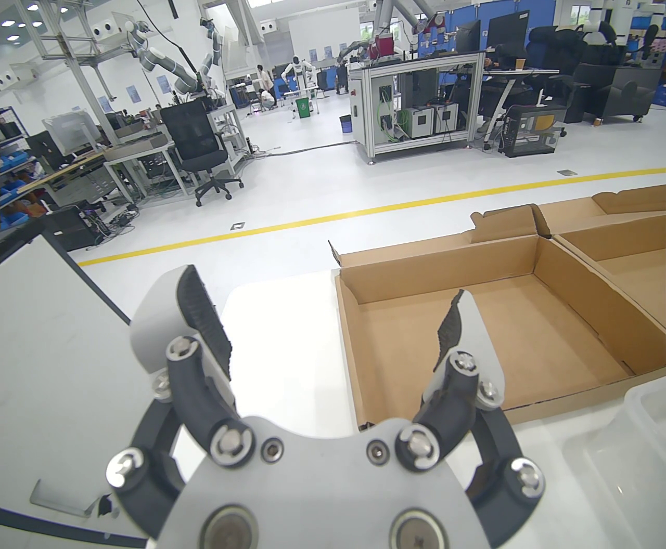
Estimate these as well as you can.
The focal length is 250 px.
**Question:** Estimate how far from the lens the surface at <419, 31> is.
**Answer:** ~269.0 cm

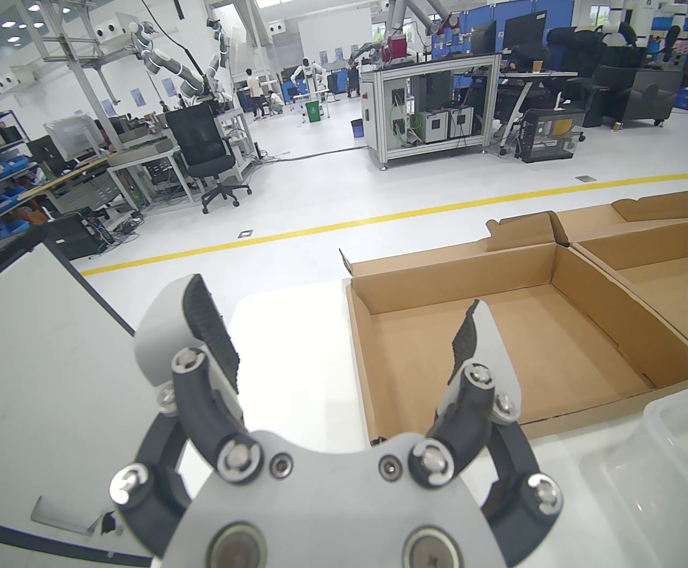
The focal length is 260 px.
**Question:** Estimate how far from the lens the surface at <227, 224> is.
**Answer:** ~253.2 cm

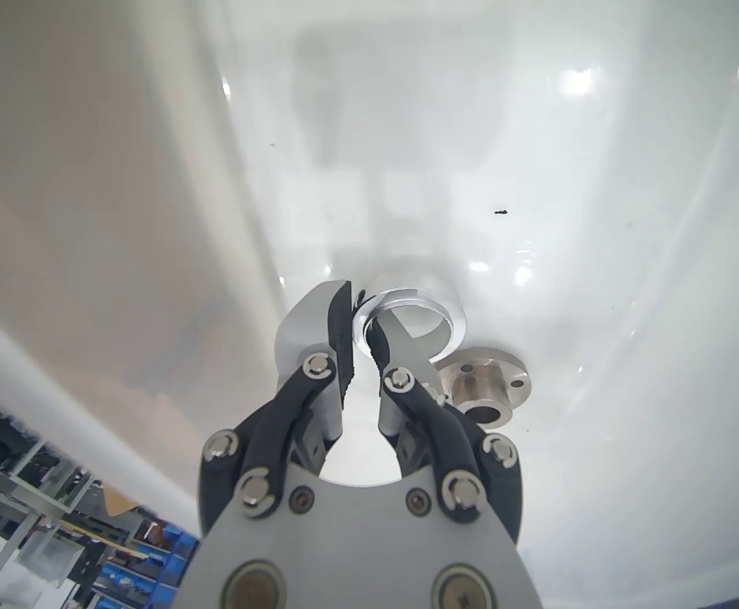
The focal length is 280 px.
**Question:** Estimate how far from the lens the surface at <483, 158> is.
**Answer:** ~9.5 cm

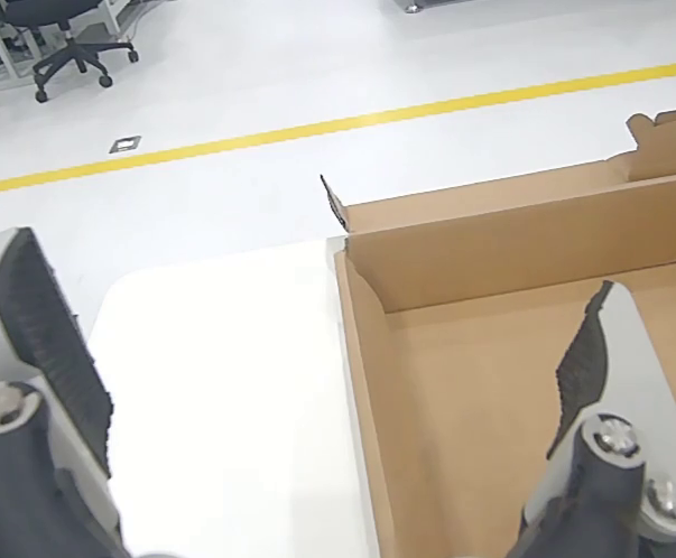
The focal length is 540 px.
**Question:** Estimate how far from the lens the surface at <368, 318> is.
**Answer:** ~34.8 cm

